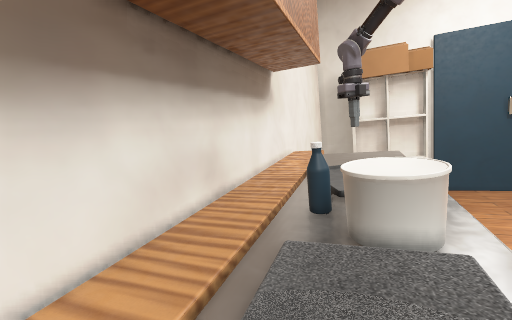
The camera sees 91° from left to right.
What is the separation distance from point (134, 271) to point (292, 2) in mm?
981

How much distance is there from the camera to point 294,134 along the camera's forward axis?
2353 millimetres

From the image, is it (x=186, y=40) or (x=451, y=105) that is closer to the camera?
(x=186, y=40)

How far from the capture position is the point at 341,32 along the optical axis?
12.395 feet

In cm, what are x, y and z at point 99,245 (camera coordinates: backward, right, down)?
(-56.2, -34.8, 19.0)

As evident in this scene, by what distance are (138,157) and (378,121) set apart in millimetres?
3497

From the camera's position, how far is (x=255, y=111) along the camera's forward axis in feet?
4.805

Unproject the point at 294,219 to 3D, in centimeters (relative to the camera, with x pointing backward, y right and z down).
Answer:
(-76.1, 11.6, 17.9)

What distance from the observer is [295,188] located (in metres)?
1.110

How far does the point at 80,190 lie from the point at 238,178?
75.0 centimetres

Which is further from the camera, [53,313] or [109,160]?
[109,160]

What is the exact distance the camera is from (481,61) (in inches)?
125.71

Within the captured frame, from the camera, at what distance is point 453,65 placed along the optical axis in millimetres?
3301

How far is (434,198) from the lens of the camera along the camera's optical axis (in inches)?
19.50

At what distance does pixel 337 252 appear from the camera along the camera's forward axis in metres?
0.514

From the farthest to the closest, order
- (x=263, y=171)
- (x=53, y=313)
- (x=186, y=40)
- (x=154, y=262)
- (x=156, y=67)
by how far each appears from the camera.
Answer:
(x=263, y=171) → (x=186, y=40) → (x=156, y=67) → (x=154, y=262) → (x=53, y=313)

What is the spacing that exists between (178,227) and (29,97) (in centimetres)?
45.7

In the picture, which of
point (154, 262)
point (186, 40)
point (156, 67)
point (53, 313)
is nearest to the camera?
point (53, 313)

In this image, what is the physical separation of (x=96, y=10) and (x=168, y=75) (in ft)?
0.804

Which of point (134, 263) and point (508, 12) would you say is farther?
point (508, 12)

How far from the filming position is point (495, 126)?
3.253 m

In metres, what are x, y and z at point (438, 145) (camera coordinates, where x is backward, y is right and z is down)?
(-3.513, 2.534, -0.201)

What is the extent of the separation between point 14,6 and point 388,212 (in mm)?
784
